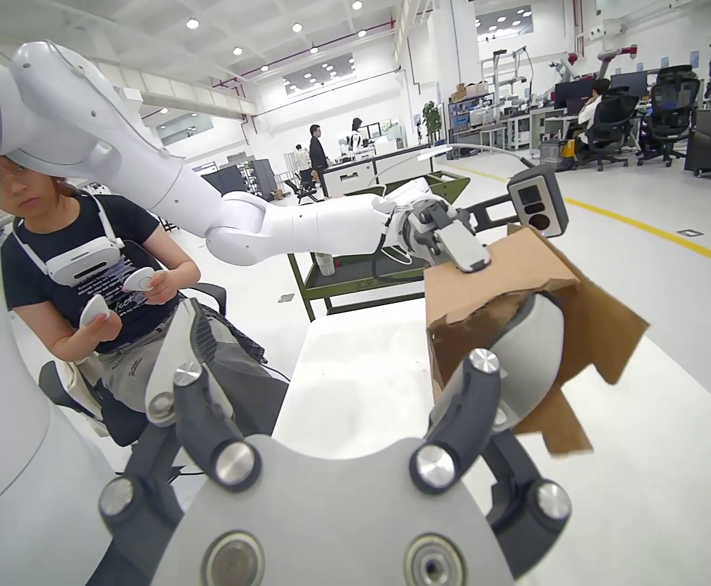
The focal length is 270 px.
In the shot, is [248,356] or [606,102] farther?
[606,102]

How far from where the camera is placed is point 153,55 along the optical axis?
4.444 metres

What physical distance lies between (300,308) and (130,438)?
1269 millimetres

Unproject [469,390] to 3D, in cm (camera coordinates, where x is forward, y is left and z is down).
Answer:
(7.1, -3.5, 2.9)

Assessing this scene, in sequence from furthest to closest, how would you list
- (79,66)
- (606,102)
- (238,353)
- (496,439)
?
(606,102) → (238,353) → (79,66) → (496,439)

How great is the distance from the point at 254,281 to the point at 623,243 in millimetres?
2919

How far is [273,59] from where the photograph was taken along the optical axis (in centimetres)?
556.5

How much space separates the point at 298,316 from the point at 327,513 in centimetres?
180.3

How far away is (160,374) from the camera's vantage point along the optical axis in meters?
0.087

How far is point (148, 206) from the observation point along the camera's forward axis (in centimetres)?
37.8

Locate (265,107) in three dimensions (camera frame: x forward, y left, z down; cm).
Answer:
(581.4, 171.9, -396.4)

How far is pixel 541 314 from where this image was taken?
0.267 ft

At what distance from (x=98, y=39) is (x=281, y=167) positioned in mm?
3465

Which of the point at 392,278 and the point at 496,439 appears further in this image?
the point at 392,278

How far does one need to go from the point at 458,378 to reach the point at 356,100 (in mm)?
6782

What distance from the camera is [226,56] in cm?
516.6

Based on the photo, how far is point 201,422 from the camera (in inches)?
2.61

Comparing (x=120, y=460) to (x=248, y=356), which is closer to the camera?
(x=248, y=356)

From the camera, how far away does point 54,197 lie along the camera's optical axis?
0.565m

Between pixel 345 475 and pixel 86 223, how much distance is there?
2.975 ft

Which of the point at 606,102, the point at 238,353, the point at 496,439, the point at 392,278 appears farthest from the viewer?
the point at 606,102

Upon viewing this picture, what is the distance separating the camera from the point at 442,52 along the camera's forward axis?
475.3 centimetres

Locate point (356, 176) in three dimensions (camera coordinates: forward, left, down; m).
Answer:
(1.755, -0.090, -0.722)
